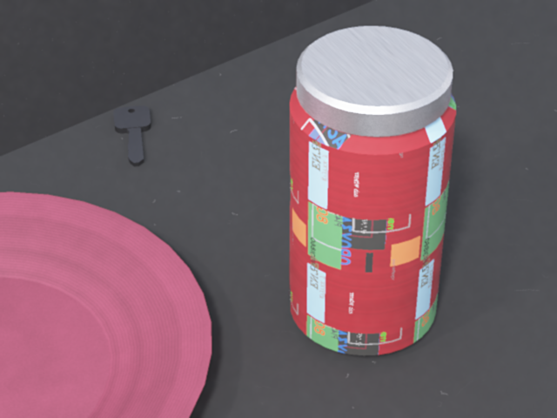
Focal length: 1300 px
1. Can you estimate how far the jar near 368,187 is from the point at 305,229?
4.5cm
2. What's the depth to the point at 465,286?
64.0cm
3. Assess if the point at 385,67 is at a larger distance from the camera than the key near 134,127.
nope
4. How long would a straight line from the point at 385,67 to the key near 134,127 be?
23.9cm
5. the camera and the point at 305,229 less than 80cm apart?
yep
